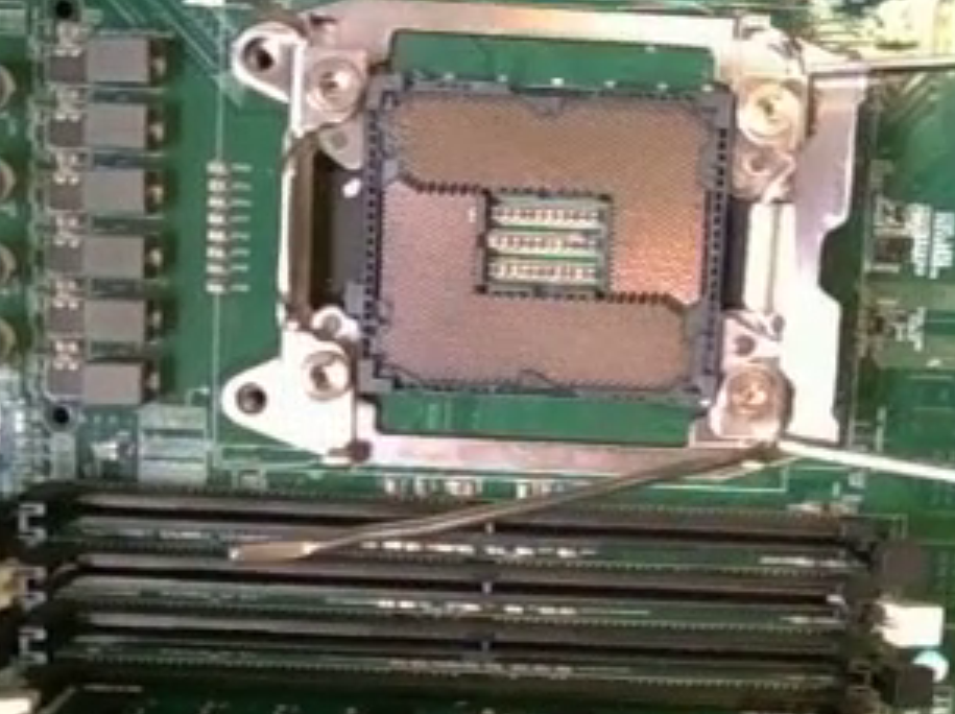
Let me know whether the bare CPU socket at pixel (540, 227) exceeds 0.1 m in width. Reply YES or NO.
NO

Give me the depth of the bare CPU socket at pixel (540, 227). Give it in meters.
approximately 0.204 m

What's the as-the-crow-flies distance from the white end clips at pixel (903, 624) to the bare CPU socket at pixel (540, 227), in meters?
approximately 0.087 m

